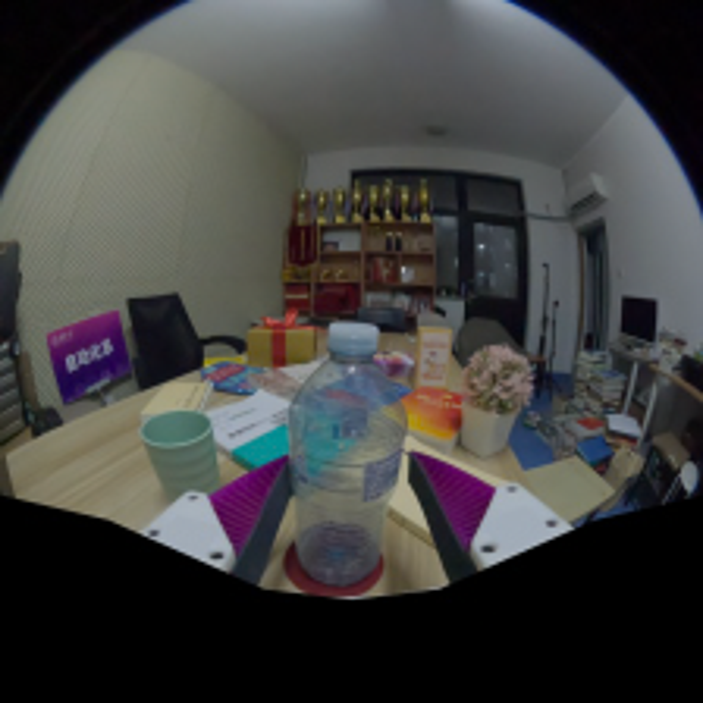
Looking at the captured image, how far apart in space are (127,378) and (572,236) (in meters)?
5.09

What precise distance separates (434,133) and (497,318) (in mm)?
2556

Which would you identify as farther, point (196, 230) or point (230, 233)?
point (230, 233)

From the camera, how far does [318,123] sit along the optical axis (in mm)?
2412

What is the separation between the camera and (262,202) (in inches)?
102.73

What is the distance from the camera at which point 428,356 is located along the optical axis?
67.7cm

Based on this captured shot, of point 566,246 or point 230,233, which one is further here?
point 566,246

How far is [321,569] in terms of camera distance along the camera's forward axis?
6.38 inches

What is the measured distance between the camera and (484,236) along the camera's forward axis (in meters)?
3.04

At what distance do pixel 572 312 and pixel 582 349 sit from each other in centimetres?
54.3

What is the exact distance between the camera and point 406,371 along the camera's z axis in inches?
31.04

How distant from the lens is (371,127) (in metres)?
2.49

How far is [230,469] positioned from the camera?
0.33 meters

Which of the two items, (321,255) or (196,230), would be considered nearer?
(196,230)

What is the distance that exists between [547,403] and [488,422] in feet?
9.02

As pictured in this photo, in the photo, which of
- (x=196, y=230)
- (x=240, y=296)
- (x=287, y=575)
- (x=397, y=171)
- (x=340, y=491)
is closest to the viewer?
(x=340, y=491)

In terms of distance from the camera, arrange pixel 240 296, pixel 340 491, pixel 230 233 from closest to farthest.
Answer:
pixel 340 491
pixel 230 233
pixel 240 296

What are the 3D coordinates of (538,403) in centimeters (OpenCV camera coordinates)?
(194.5, 56.1, 236.1)

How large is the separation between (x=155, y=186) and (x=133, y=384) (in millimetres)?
1412

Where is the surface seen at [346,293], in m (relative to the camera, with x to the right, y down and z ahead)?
(-0.077, -0.671, 3.210)

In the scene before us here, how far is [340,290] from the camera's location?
10.559 feet

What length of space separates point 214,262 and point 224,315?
514 mm

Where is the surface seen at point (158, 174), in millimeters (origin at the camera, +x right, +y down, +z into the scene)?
(-1408, -1271, 1245)
